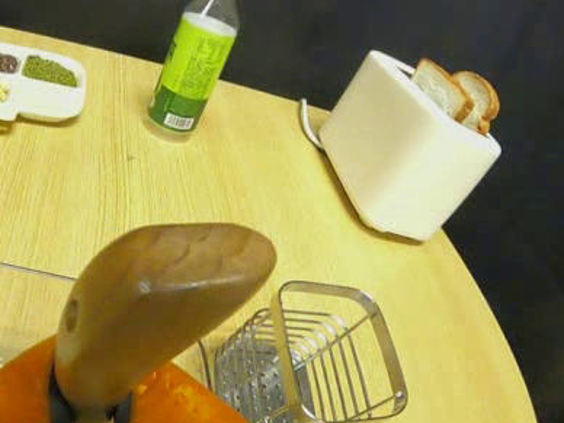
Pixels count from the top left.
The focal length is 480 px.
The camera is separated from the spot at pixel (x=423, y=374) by 37.9 centimeters.
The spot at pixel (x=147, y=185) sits 40.1 centimeters from the camera.
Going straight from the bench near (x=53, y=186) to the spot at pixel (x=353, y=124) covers 37.1 centimeters.
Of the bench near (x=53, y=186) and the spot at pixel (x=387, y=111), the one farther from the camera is the spot at pixel (x=387, y=111).
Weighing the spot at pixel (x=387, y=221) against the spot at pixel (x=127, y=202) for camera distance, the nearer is the spot at pixel (x=127, y=202).
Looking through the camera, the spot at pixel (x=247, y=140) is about 56.0 centimeters away.
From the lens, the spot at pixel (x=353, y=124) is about 56.7 centimeters away.
